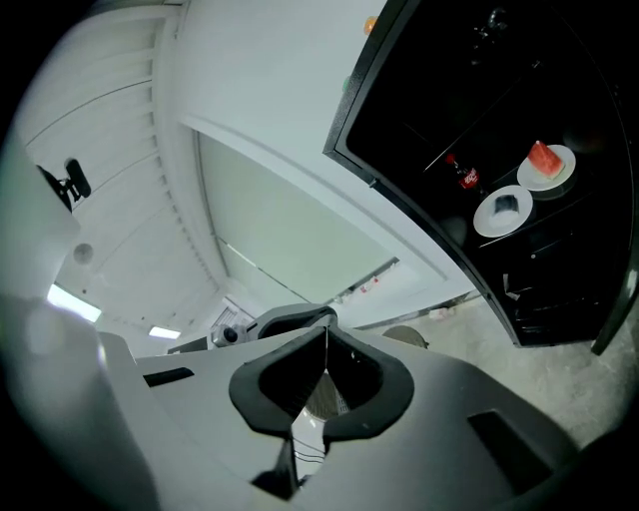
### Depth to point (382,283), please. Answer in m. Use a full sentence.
In camera coordinates, point (382,283) has a depth of 1.124 m.

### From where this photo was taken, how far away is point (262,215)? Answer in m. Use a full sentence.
From the viewpoint of this photo, point (262,215) is 1.238 m away.

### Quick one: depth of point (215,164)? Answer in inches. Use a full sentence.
The camera sees point (215,164) at a depth of 41.6 in.

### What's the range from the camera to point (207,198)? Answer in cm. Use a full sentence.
In this image, the depth of point (207,198) is roughly 148.8 cm.

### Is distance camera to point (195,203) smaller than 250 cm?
Yep

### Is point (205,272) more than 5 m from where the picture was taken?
Nope

